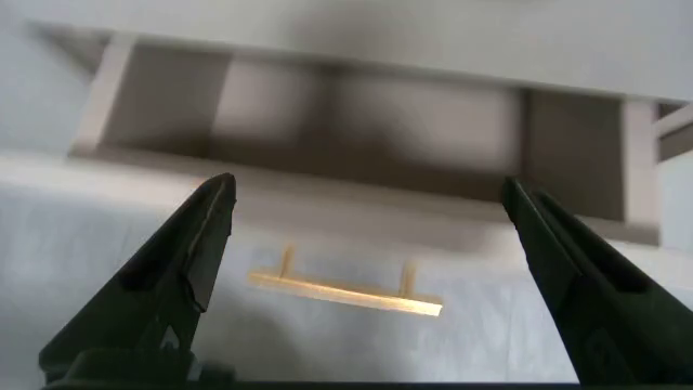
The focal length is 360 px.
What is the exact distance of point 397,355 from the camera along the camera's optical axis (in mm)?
641

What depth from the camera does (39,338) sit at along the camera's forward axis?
0.690m

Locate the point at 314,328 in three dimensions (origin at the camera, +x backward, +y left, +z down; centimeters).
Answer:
(-65.9, 5.4, 24.9)

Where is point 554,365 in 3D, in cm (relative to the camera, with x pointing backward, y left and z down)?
(-62.6, -37.5, 30.4)

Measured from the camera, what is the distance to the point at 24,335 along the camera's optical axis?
0.693m

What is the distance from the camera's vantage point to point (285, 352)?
0.656 m

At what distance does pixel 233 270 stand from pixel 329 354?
0.242 meters

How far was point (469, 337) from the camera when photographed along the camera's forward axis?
0.645 metres

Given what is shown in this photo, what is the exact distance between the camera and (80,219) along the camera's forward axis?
735 mm

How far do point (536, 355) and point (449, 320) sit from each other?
0.531 feet

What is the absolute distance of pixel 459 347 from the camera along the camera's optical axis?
2.103ft

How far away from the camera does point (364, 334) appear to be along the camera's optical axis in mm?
653

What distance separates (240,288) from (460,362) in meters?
0.427

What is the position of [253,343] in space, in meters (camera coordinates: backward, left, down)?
(-0.661, 0.167, 0.279)

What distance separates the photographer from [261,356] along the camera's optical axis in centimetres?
65.7
